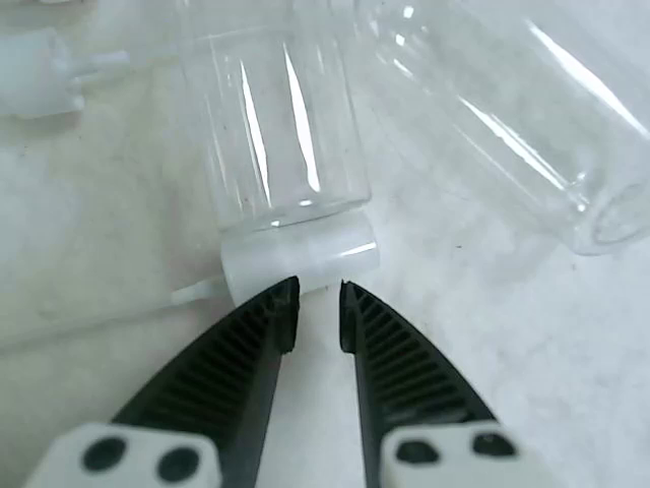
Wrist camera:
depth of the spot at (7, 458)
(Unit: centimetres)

14.7

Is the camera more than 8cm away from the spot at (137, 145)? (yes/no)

Yes.

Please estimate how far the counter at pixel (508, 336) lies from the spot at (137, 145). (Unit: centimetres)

14.7

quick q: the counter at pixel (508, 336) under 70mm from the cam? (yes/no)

No.

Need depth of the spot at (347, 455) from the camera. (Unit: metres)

0.159

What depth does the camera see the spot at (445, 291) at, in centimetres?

16.7

